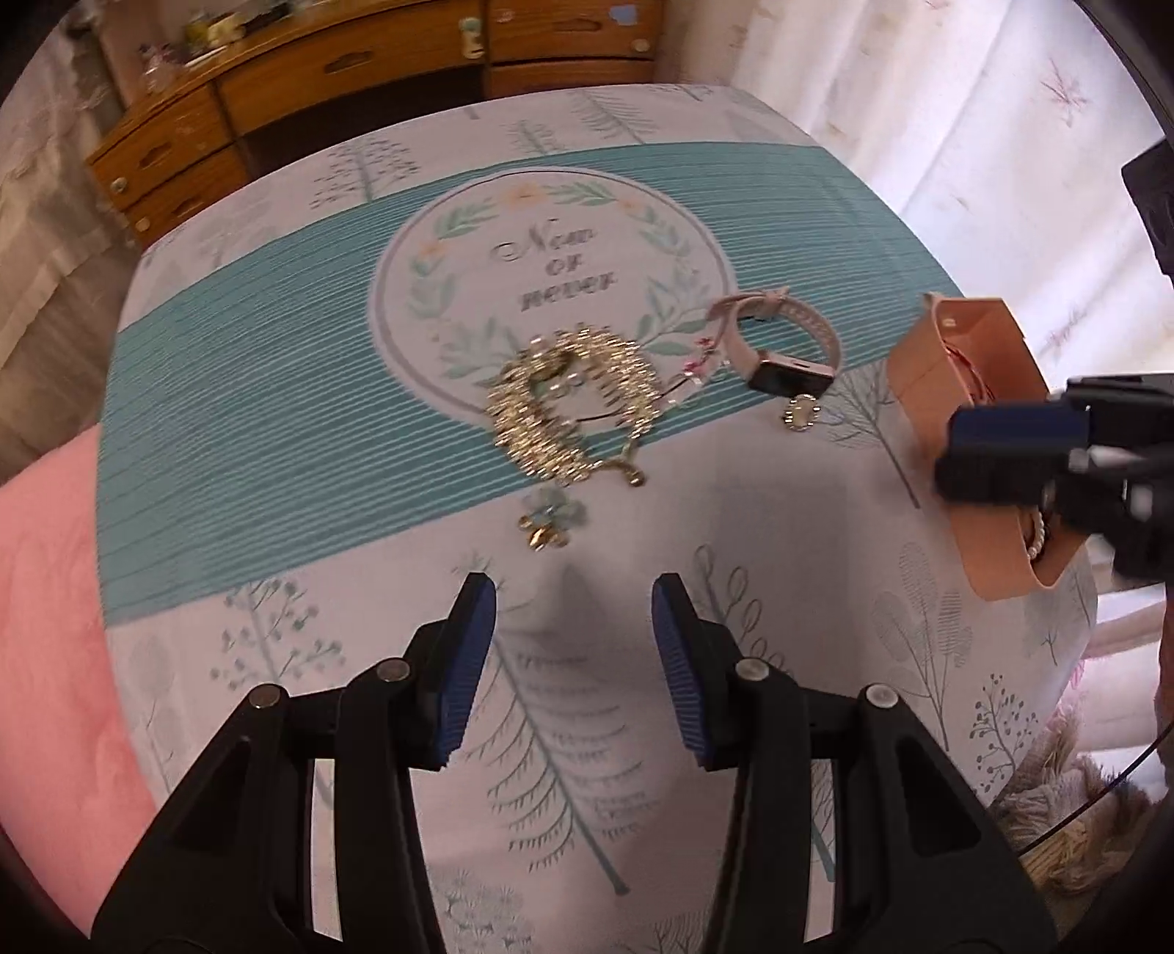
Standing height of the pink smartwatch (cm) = 2.4
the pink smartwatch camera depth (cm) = 19.4
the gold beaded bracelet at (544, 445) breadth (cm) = 7.3
